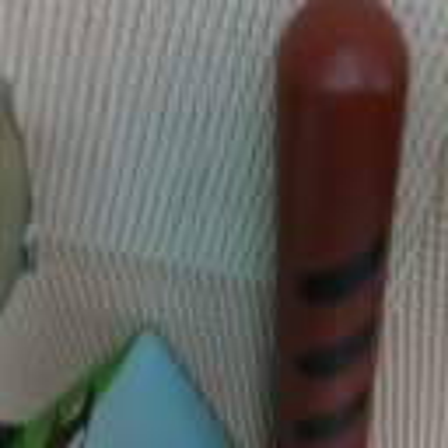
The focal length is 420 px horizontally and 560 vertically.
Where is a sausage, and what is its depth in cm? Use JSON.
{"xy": [344, 64], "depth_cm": 5.8}
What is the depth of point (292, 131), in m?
0.06
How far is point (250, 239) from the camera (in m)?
0.08
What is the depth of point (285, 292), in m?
0.07
